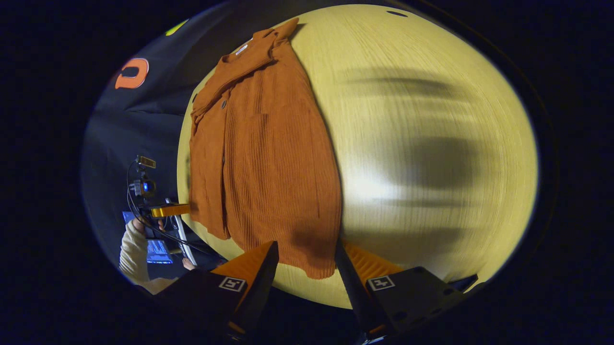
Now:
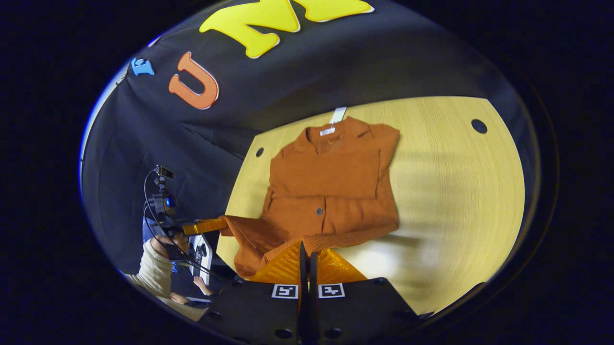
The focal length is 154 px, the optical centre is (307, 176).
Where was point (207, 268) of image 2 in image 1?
[184, 240]
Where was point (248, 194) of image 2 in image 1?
[185, 139]
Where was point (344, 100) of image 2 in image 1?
[255, 24]
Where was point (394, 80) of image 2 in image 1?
out of view
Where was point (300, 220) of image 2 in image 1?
[211, 130]
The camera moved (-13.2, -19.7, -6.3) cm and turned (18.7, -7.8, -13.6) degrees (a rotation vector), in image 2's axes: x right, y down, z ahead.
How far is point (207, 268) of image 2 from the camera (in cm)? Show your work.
Match in image 1: (184, 240)
Lens distortion: too large to triangulate
Estimated depth ≈ 60.1 cm
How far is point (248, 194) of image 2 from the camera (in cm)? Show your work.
Match in image 1: (185, 139)
Lens distortion: too large to triangulate
Estimated depth ≈ 63.1 cm
